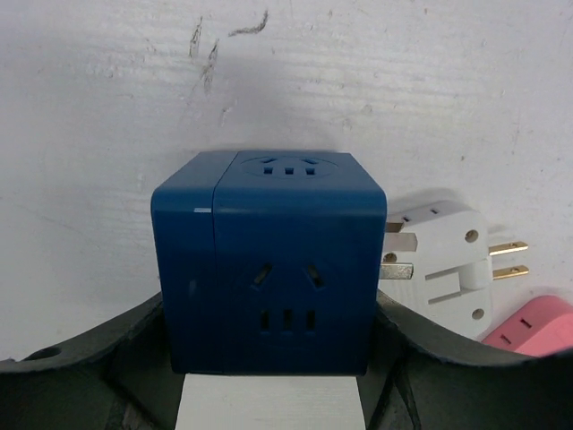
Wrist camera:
Q1. If a cursor moved straight across the picture from left to right, would it pass the white plug @ <446, 290> before the pink adapter @ <538, 331>?
A1. yes

Q2. If this photo were printed on clear film and viewed from the back, would the white plug @ <446, 290> be on the right or left of the pink adapter @ <538, 331>?
A2. right

